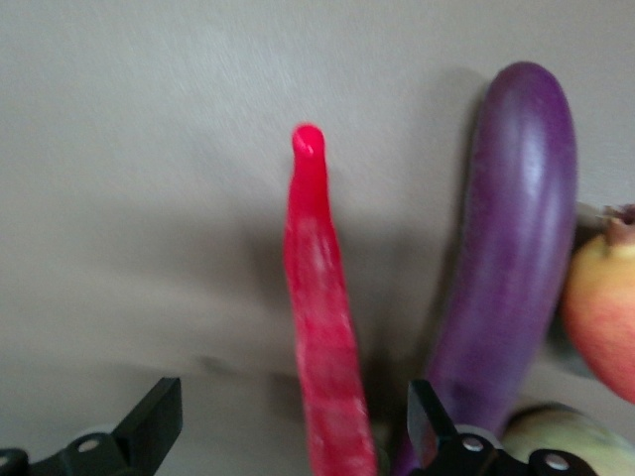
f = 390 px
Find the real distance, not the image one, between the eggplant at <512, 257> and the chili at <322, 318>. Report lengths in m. Around 0.077 metres
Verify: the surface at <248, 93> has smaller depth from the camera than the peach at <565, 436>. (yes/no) Yes
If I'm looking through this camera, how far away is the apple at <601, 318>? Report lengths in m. Around 0.127 metres
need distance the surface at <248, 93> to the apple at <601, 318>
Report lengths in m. Around 0.148 metres
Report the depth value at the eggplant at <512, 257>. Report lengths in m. Around 0.129 metres
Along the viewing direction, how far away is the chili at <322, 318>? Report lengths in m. Around 0.162 metres
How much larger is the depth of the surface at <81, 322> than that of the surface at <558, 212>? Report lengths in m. Around 0.035 metres
